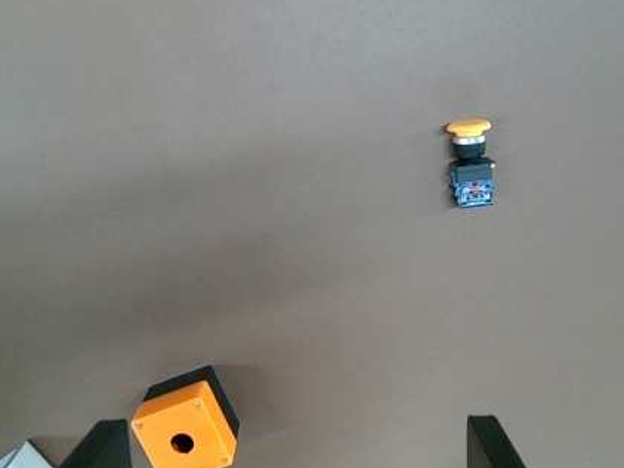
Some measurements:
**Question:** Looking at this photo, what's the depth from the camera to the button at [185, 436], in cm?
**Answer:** About 56.0 cm.

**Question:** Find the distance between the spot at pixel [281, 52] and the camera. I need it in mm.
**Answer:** About 511 mm.

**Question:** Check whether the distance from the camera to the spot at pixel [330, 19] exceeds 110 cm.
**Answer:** No.

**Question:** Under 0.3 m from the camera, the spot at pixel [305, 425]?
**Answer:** No.

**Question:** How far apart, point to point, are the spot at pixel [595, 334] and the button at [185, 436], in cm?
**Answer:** About 42.8 cm.

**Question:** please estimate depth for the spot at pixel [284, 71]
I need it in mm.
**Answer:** About 516 mm.

